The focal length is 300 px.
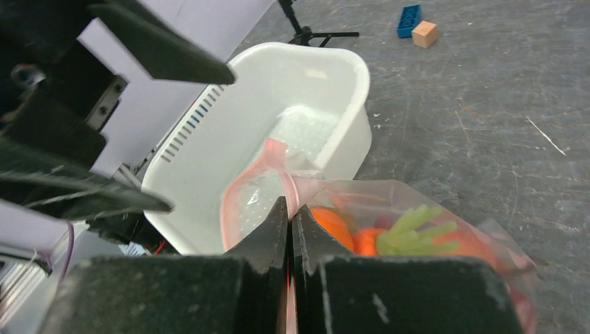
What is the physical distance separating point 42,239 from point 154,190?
500 millimetres

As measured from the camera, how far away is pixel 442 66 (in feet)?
1.662

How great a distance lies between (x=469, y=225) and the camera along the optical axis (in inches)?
14.78

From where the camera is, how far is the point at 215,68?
7.42 inches

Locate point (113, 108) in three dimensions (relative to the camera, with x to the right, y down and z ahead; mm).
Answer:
(-128, -43, 213)

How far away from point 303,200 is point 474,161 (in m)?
0.371

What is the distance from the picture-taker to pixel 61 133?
176 mm

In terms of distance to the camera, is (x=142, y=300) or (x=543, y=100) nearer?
(x=142, y=300)

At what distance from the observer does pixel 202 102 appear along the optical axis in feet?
1.696

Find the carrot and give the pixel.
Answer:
[467, 245]

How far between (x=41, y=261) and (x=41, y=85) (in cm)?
77.4

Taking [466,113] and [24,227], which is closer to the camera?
[466,113]

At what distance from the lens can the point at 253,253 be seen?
0.261 feet

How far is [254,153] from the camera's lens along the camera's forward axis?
1.977 ft

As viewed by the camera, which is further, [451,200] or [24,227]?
[24,227]

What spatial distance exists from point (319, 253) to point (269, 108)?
0.544m

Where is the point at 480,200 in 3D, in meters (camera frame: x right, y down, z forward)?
(0.240, 0.041, 0.384)

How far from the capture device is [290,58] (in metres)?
0.497
